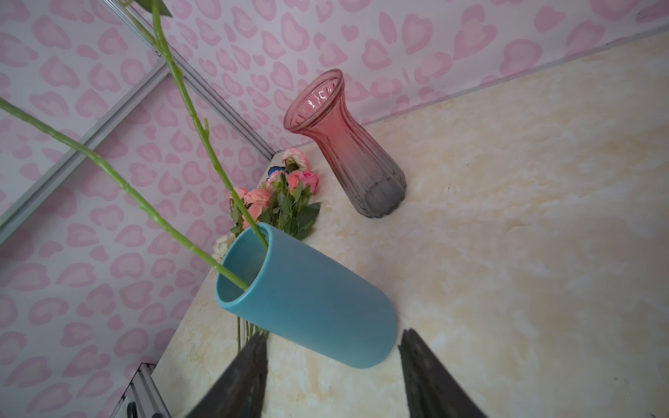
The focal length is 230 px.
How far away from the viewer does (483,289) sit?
27.1 cm

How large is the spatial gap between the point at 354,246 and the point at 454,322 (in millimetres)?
192

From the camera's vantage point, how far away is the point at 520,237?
277mm

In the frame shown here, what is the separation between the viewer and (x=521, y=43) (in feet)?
1.29

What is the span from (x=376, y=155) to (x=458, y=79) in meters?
0.28

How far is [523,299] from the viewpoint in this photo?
0.806 feet

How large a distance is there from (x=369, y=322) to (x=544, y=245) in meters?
0.21

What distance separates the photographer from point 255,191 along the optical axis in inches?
22.53

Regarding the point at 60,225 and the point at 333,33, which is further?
the point at 60,225

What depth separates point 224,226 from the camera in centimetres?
82.8

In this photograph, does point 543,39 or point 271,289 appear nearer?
point 271,289

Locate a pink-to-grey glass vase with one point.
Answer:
(347, 145)

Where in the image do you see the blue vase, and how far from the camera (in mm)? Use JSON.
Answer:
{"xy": [307, 300], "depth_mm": 200}

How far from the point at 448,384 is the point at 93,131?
81.7 cm

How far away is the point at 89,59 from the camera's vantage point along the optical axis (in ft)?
1.91

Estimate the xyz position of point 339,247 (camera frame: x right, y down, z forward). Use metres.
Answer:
(0.014, 0.067, 0.441)

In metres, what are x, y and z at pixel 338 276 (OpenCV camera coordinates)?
(0.007, 0.064, 0.240)

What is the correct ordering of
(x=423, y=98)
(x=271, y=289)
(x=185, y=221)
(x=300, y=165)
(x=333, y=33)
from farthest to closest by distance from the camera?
(x=185, y=221)
(x=300, y=165)
(x=423, y=98)
(x=333, y=33)
(x=271, y=289)

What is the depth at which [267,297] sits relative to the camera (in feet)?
0.58
